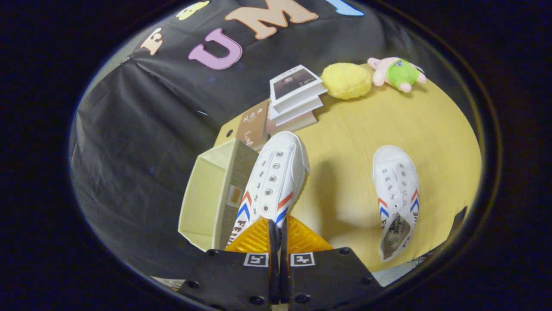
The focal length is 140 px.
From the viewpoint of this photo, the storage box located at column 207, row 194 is 14.9 inches away.
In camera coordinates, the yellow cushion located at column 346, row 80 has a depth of 12.0 inches.
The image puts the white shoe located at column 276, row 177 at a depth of 5.6 inches.
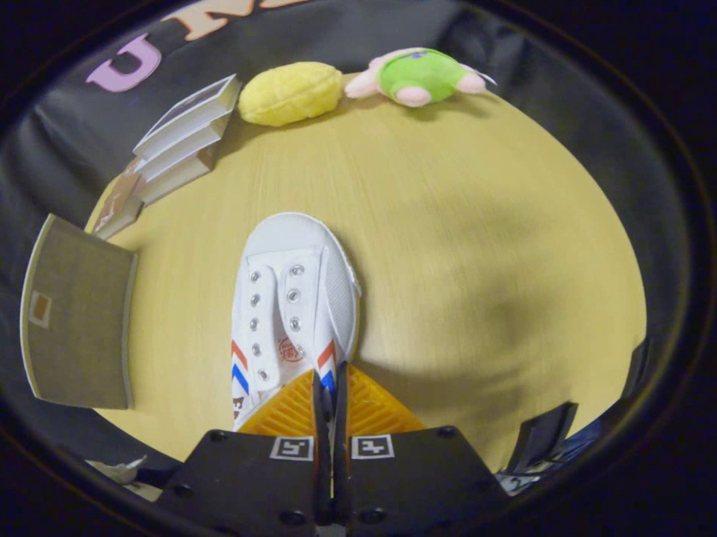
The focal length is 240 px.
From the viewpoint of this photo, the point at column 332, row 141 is 11.0 inches away.
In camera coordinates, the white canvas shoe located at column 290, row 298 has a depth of 5.8 inches.
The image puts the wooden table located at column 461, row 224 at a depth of 8.1 inches.
